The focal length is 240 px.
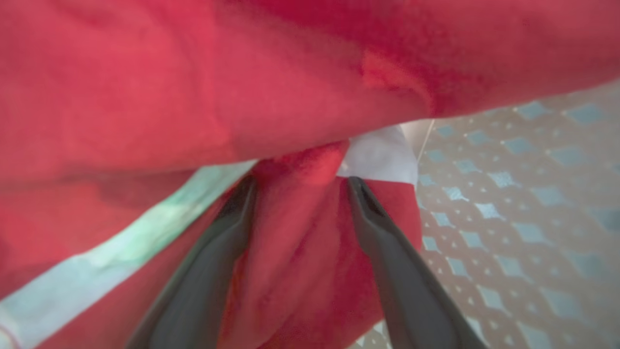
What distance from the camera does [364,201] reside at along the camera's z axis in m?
0.088

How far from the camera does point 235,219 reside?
0.078m
